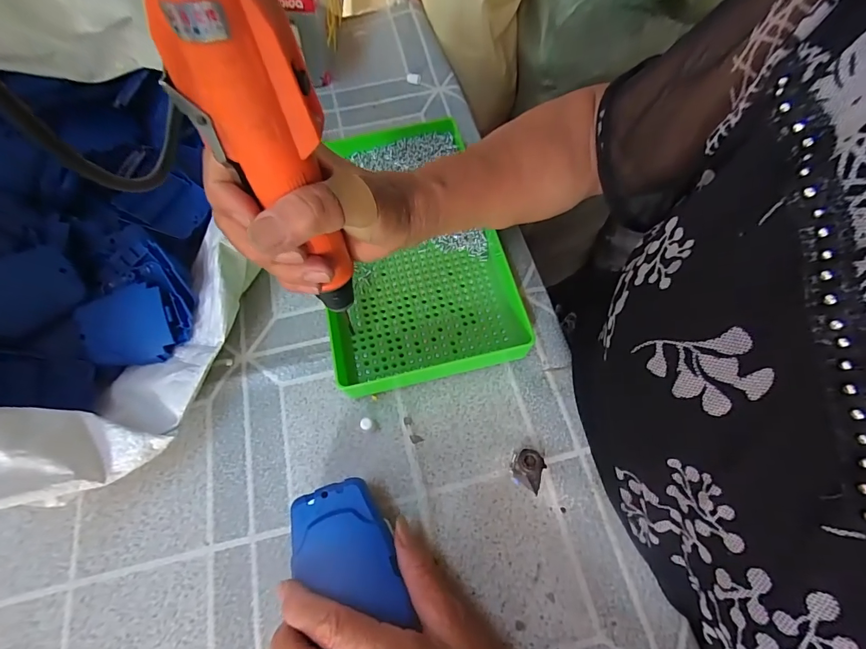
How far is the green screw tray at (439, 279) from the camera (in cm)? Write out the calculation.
Opposite edges: (378, 132), (437, 379)
Real size ≈ 21.8 cm
Size in the image = sqrt((437 - 378)^2 + (379 - 132)^2) = 254 px
Focal length ≈ 410 px
Depth = focal length * real size / size in the image = 410 * 21.8 / 254 = 35.2 cm
